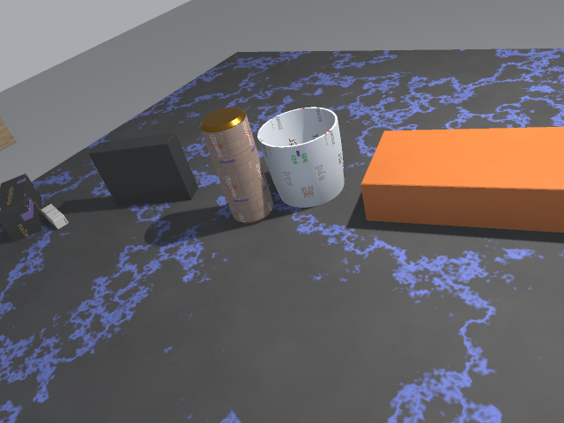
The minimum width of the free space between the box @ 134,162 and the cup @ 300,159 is 12.3 centimeters.
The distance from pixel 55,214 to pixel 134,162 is 15.7 centimeters.
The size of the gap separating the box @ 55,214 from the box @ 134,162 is 7.3 centimeters.
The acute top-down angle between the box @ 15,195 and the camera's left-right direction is 65 degrees.
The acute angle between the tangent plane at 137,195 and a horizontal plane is 90 degrees.
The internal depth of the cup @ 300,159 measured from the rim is 8.6 centimeters.
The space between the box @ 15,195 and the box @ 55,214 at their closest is 0.6 centimeters.
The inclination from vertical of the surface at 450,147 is 90 degrees.
